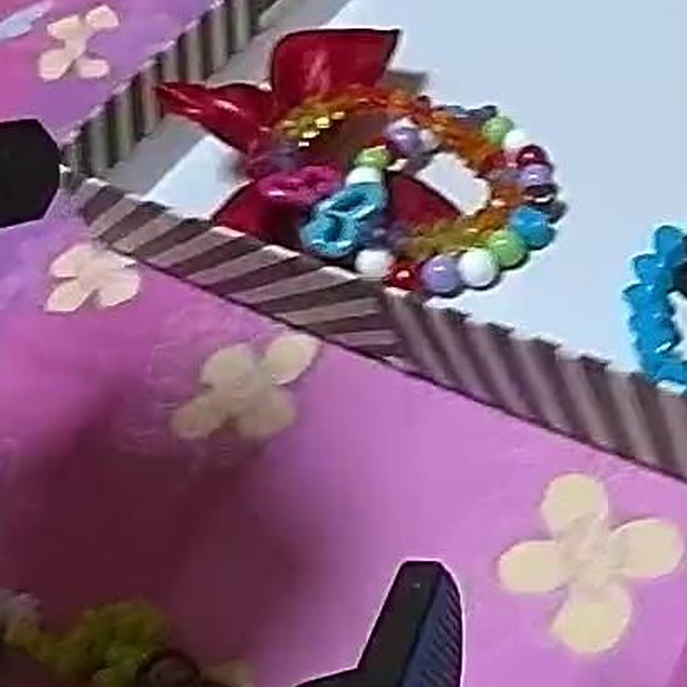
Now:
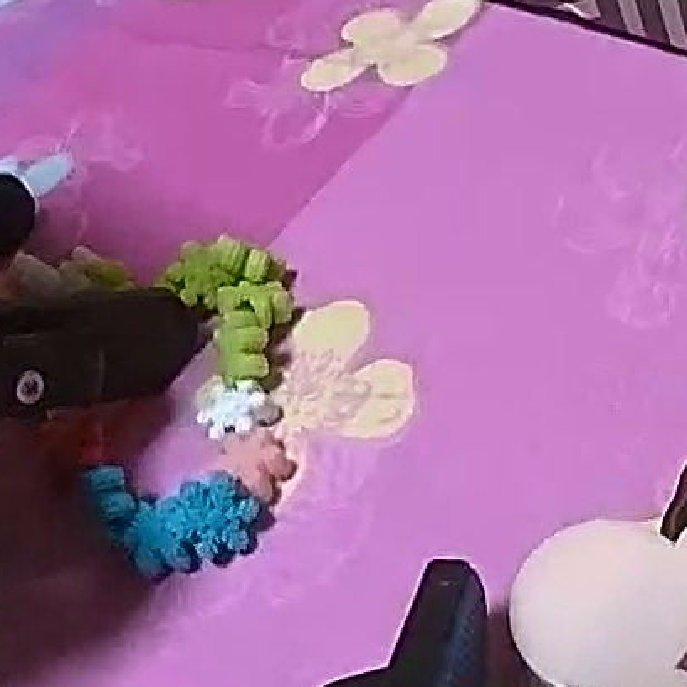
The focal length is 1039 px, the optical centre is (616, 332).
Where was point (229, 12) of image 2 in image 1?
[105, 336]
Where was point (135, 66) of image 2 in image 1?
[31, 395]
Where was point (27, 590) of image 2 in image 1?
out of view
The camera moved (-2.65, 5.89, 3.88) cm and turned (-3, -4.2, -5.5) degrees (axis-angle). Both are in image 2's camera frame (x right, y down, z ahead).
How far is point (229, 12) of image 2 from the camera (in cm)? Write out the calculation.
Match in image 1: (105, 336)
Lens distortion: too large to triangulate
Depth ≈ 25.6 cm
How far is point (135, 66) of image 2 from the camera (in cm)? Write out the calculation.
Match in image 1: (31, 395)
Lens distortion: too large to triangulate
Depth ≈ 24.8 cm
